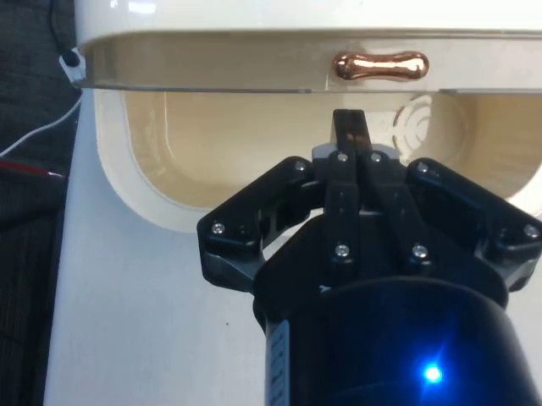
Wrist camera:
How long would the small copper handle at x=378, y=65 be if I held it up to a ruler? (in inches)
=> 1.9 inches.
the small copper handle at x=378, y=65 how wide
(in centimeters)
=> 1.2 centimeters.
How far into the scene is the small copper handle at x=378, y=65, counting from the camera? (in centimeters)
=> 25.3 centimeters.
